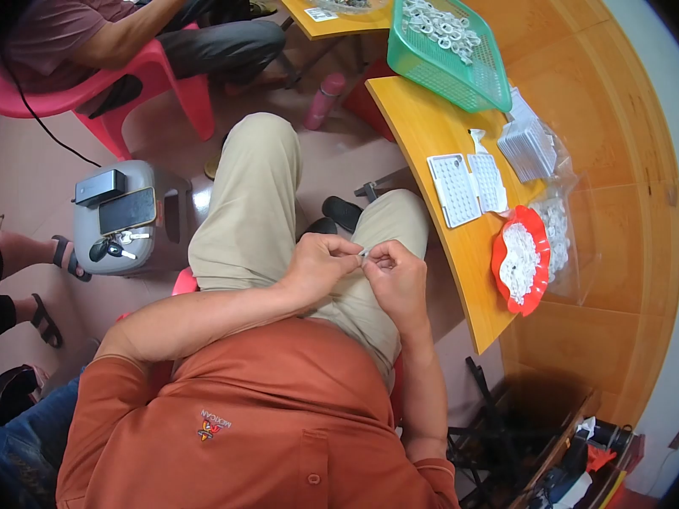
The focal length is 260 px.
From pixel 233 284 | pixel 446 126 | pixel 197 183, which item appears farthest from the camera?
pixel 197 183

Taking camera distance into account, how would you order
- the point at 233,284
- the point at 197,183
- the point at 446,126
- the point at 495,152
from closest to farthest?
the point at 233,284, the point at 446,126, the point at 495,152, the point at 197,183

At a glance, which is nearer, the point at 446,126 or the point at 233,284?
the point at 233,284

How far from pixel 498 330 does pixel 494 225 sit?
238 mm

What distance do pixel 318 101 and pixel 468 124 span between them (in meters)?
0.443

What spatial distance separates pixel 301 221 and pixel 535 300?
2.433 feet

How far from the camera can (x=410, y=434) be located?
349mm

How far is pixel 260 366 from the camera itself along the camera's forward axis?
248 millimetres

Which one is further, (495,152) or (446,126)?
(495,152)

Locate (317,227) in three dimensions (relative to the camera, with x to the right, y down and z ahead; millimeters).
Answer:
(-73, -91, 882)

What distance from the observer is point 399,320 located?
1.080 feet

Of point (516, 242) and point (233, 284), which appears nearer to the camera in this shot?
point (233, 284)

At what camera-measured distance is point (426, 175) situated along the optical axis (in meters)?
0.424

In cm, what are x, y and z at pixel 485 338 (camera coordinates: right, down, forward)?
(32.2, 18.4, 48.7)

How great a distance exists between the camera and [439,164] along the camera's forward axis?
0.425 meters

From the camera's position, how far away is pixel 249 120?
371 millimetres

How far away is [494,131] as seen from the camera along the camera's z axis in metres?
0.512

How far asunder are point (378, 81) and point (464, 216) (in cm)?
30.0

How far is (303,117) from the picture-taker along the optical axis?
0.893 meters

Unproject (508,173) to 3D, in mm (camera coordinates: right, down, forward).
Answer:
(413, -199, 521)

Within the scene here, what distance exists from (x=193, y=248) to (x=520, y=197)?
719 millimetres

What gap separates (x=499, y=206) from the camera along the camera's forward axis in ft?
1.602

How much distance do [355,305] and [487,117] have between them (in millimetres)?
551
